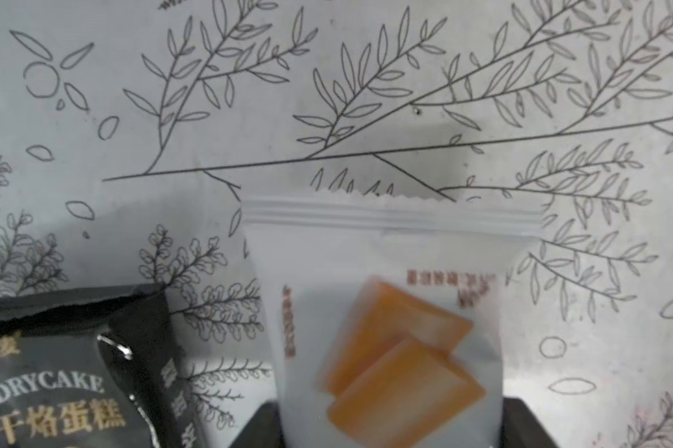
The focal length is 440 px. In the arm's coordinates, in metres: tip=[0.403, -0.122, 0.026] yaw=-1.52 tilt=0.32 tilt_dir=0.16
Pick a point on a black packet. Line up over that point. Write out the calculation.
Black packet: pixel (66, 361)
Where the gripper would land: (384, 418)
Error right in the picture ≈ -0.067 m
Error up in the picture ≈ 0.012 m
Picture right, in the arm's axes = (cos(yaw), sin(yaw)) = (cos(-1.52), sin(-1.52)) = (0.051, -0.999)
Picture up, in the arm's axes = (-sin(yaw), cos(yaw)) = (0.999, 0.051)
Move = error right × picture right + error up × picture up = -0.067 × (0.051, -0.999) + 0.012 × (0.999, 0.051) = (0.009, 0.068) m
New position = tip + move = (0.403, -0.122) + (0.009, 0.068) = (0.412, -0.054) m
Length of the move = √(0.009² + 0.068²) = 0.069 m
Lined up already (within 0.02 m)? 0.069 ≥ 0.02, so no
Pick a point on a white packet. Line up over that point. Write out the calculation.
White packet: pixel (392, 415)
Where the gripper would land: (384, 418)
Error right in the picture ≈ 0.002 m
Error up in the picture ≈ 0.010 m
Picture right, in the arm's axes = (cos(yaw), sin(yaw)) = (cos(-1.52), sin(-1.52)) = (0.051, -0.999)
Picture up, in the arm's axes = (-sin(yaw), cos(yaw)) = (0.999, 0.051)
Move = error right × picture right + error up × picture up = 0.002 × (0.051, -0.999) + 0.010 × (0.999, 0.051) = (0.010, -0.001) m
New position = tip + move = (0.403, -0.122) + (0.010, -0.001) = (0.413, -0.123) m
Length of the move = √(0.010² + (-0.001)²) = 0.010 m
Lined up already (within 0.02 m)? 0.010 < 0.02, so yes
